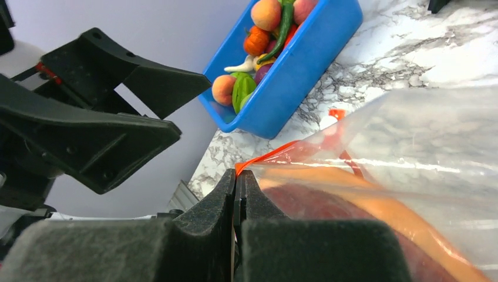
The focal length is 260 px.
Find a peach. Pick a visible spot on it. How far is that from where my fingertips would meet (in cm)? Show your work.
Where the fingertips would meet: at (239, 174), depth ≈ 14.9 cm
Peach: at (222, 88), depth ≈ 62.7 cm
Ahead = object depth - fingertip depth = 62.7 - 14.9 = 47.8 cm
Right of the fingertips ≈ -6.4 cm
Down from the fingertips ≈ -15.2 cm
Total distance = √(ahead² + right² + down²) = √(47.8² + (-6.4)² + (-15.2)²) = 50.6 cm
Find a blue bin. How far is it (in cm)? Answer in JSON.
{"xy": [330, 24], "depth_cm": 47.6}
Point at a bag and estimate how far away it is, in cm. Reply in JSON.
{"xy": [398, 167], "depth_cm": 35.7}
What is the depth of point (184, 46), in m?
0.701
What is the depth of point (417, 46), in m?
0.412
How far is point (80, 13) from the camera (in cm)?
56.9
